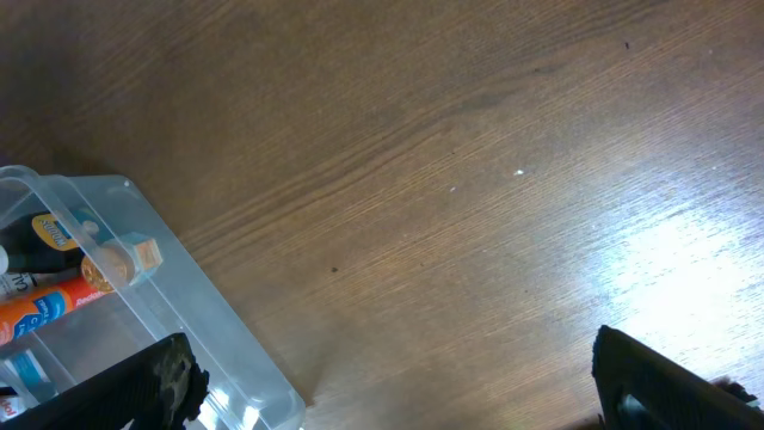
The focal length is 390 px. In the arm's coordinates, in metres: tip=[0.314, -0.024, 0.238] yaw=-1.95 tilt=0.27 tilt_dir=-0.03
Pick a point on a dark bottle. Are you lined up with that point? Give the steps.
Dark bottle: pixel (41, 250)
Going straight down, the gripper lands at: (407, 205)
Error right in the picture ~ -0.288 m
Error up in the picture ~ -0.030 m
Picture right, in the arm's axes = (cos(yaw), sin(yaw)) = (cos(-1.95), sin(-1.95)) = (-0.370, -0.929)
Picture up, in the arm's axes = (-sin(yaw), cos(yaw)) = (0.929, -0.370)
Move = error right * picture right + error up * picture up = -0.288 * (-0.370, -0.929) + (-0.030) * (0.929, -0.370) = (0.079, 0.279) m
Goal = tip + move = (0.314, -0.024) + (0.079, 0.279) = (0.393, 0.255) m
Length of the move = sqrt(0.079**2 + 0.279**2) = 0.290 m
Lined up (within 0.02 m)? 0.290 >= 0.02, so no
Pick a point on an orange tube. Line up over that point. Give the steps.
Orange tube: pixel (28, 312)
Going straight down, the gripper lands at: (407, 205)
Error right in the picture ~ -0.277 m
Error up in the picture ~ -0.070 m
Picture right, in the arm's axes = (cos(yaw), sin(yaw)) = (cos(-1.95), sin(-1.95)) = (-0.370, -0.929)
Picture up, in the arm's axes = (-sin(yaw), cos(yaw)) = (0.929, -0.370)
Move = error right * picture right + error up * picture up = -0.277 * (-0.370, -0.929) + (-0.070) * (0.929, -0.370) = (0.037, 0.283) m
Goal = tip + move = (0.314, -0.024) + (0.037, 0.283) = (0.351, 0.259) m
Length of the move = sqrt(0.037**2 + 0.283**2) = 0.285 m
Already lined up (within 0.02 m)? 0.285 >= 0.02, so no
